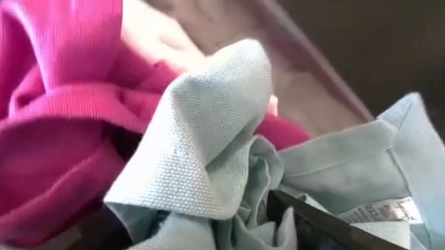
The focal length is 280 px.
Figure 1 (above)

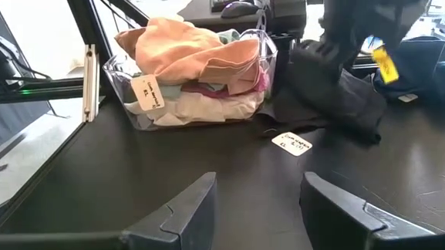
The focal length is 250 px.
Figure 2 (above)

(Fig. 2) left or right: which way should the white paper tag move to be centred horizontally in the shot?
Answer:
Left
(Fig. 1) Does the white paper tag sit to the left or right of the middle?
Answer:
Right
